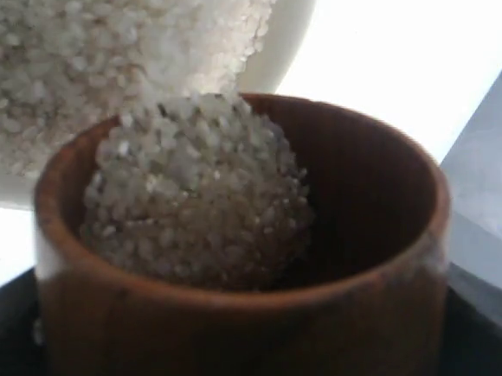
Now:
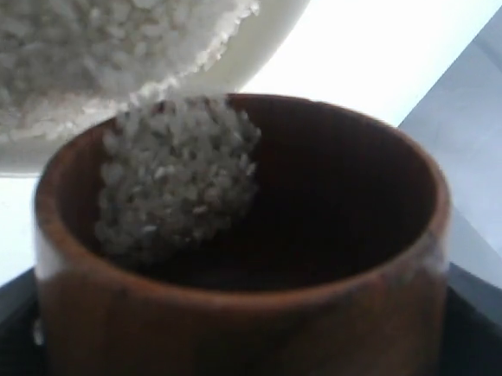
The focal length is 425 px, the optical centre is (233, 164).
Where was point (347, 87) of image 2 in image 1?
hidden
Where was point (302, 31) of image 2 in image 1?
[317, 74]
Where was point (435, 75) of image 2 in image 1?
[468, 110]
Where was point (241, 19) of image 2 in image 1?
[245, 55]
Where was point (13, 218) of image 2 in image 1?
hidden
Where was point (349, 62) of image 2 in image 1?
[371, 101]
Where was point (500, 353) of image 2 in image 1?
on the gripper
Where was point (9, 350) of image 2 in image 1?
on the gripper
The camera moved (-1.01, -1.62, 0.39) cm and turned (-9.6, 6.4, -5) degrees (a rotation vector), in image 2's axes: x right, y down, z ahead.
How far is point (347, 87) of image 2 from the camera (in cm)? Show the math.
Match in image 1: hidden, so can't triangulate
Depth ≈ 29.9 cm
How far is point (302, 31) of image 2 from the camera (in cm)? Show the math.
Match in image 1: (317, 74)
Lens distortion: small
With the camera's turn undone = (317, 74) rotated by (9.6, -6.4, 5) degrees = (282, 4)
Shift in y = 4 - 31 = -27 px
Pixels from centre = 4 - 164 = -160 px
Depth = (focal length * move down - pixels from centre * move ahead) / shift = (425 * (-1.62) - (-160) * 0.39) / (-27) = (-688.5 - (-62.4)) / (-27) = -626.1 / (-27) = 23.2 cm
